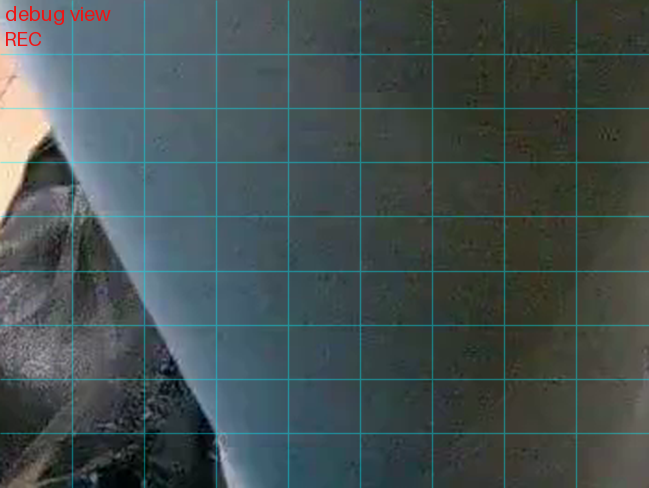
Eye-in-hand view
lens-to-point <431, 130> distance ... 44 mm
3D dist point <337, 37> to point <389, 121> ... 6 mm
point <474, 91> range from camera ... 42 mm
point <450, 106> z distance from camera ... 43 mm
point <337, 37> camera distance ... 41 mm
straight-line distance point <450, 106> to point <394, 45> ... 5 mm
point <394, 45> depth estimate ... 41 mm
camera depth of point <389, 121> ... 43 mm
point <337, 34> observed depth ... 41 mm
